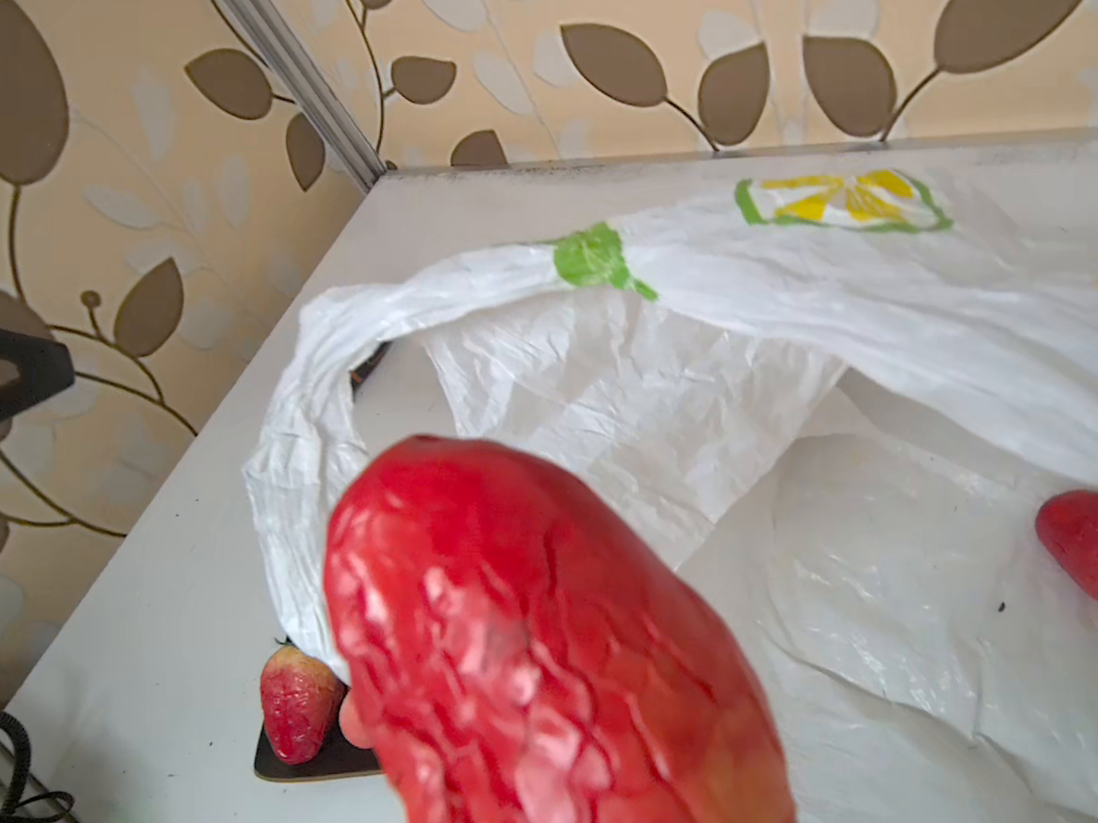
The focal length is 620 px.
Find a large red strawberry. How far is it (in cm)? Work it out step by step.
Position in the image: (562, 706)
Endpoints: (395, 789), (743, 657)
Span in the image = √((743 - 395)² + (789 - 657)²) = 372 px
Physical span ≈ 4.2 cm
Distance = focal length · physical span / span in the image = 620 · 4.2 / 372 = 7.0 cm
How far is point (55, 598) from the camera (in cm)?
66.7
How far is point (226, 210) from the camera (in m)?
0.753
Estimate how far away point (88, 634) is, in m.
0.595
